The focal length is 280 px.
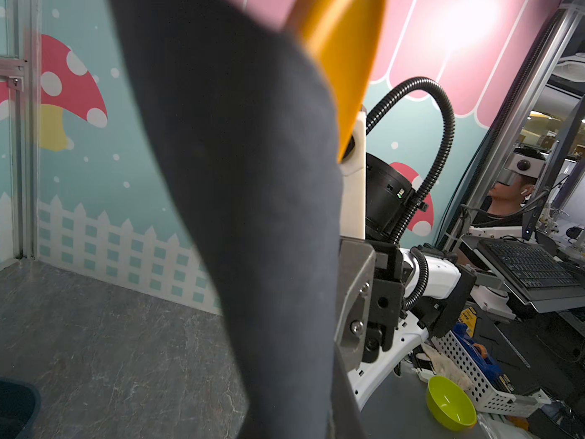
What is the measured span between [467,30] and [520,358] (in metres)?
0.824

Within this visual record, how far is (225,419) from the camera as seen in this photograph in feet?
1.829

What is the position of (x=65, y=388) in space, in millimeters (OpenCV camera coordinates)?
(-396, 273, 528)

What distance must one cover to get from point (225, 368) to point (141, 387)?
6.28 inches

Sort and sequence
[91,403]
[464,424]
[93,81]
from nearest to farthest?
[91,403], [93,81], [464,424]

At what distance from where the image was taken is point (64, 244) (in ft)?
2.530

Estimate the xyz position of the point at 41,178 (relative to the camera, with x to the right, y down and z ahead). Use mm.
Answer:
(-613, -96, 706)

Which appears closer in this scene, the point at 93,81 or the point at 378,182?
the point at 378,182

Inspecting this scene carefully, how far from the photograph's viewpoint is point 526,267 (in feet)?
2.028

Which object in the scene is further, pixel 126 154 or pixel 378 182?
pixel 126 154

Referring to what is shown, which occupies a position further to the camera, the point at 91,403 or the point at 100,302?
the point at 100,302

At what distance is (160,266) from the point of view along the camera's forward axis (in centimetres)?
77.8

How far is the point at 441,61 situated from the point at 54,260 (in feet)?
3.488

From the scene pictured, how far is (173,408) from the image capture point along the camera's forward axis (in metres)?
0.549

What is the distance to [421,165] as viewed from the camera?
0.631m

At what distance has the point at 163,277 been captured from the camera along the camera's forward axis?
0.791 m

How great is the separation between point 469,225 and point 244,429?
717 mm

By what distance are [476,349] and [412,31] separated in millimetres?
796

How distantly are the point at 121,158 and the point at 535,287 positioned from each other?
3.154 feet

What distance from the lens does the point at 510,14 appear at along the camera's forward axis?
516 mm

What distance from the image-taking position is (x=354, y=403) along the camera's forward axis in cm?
6.9

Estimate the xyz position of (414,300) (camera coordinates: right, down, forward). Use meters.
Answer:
(0.164, 0.100, 0.377)

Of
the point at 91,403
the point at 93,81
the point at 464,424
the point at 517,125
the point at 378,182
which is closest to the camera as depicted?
the point at 378,182
